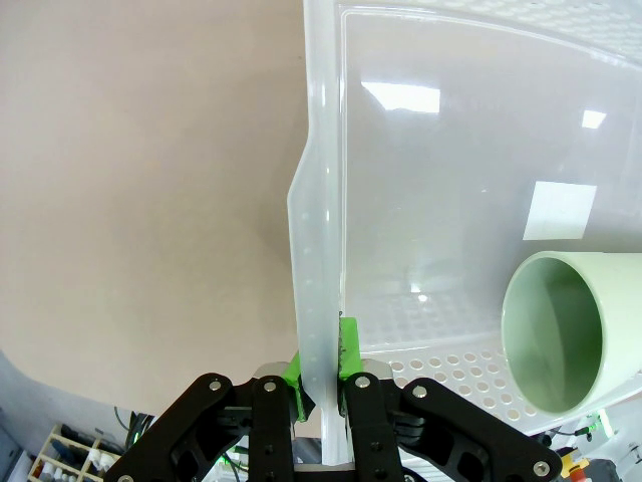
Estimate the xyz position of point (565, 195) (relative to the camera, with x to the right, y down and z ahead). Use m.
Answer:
(0.149, -0.031, 0.185)

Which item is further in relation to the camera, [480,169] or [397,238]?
[397,238]

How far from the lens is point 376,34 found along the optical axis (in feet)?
0.488

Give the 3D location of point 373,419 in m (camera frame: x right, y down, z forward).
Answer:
(0.014, 0.045, 0.087)

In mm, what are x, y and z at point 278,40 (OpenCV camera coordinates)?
(-21, -101, 159)

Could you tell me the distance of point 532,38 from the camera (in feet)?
0.466

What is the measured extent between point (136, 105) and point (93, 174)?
0.057m

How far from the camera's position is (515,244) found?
0.671 ft

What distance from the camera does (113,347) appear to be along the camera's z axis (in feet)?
0.912

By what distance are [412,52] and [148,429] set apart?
18.1cm

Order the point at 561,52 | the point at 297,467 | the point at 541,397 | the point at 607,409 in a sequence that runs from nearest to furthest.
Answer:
1. the point at 297,467
2. the point at 561,52
3. the point at 541,397
4. the point at 607,409

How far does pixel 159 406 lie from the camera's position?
31.7cm

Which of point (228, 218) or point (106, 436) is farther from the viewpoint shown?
point (106, 436)

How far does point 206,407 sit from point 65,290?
0.787 feet

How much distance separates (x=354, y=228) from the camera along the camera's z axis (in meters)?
0.201

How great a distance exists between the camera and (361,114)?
17.0cm

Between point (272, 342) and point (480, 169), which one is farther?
point (272, 342)

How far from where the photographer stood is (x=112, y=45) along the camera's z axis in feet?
0.521

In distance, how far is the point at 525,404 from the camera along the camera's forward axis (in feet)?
0.555

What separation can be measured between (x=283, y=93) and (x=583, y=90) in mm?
167

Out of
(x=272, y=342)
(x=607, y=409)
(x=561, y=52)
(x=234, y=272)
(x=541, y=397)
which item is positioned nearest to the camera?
(x=561, y=52)

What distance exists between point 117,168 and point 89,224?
53 mm

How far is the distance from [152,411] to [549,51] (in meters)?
0.442
